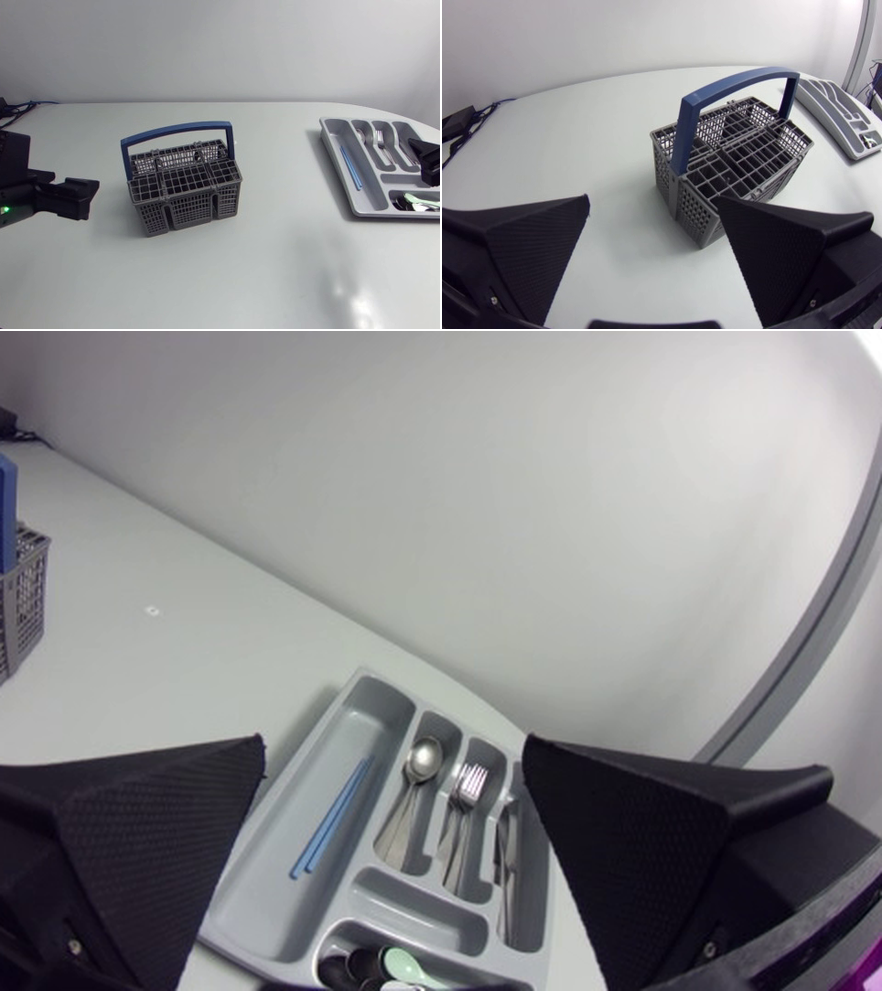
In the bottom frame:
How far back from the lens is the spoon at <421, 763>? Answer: 47.5cm.
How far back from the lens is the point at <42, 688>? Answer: 25.7cm.
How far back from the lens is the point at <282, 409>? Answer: 56.3cm.
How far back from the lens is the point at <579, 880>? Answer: 7.6cm.
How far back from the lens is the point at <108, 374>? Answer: 50.9cm.
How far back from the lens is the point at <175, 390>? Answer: 54.2cm.
